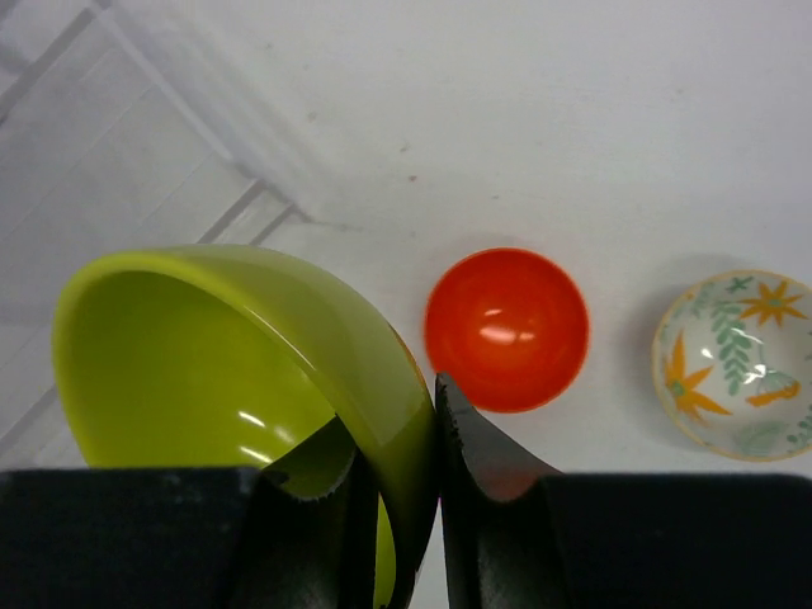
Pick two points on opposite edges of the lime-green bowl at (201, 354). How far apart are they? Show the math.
Real size ≈ 9.7 cm
Edge pixels: (61, 298), (435, 476)
Apparent size = sqrt((435 - 61)^2 + (476 - 298)^2) = 414 px
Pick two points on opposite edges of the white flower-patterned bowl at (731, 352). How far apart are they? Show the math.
Real size ≈ 11.8 cm
Edge pixels: (732, 273), (732, 457)
Apparent size = 457 - 273 = 184 px
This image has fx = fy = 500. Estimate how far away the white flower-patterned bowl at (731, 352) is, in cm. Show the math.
Distance = focal length * real size / apparent size = 500 * 11.8 / 184 = 32.1 cm
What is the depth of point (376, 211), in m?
0.415
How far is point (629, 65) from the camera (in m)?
0.391
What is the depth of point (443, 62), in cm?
41.5
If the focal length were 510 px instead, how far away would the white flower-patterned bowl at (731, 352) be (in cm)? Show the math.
Distance = focal length * real size / apparent size = 510 * 11.8 / 184 = 32.7 cm
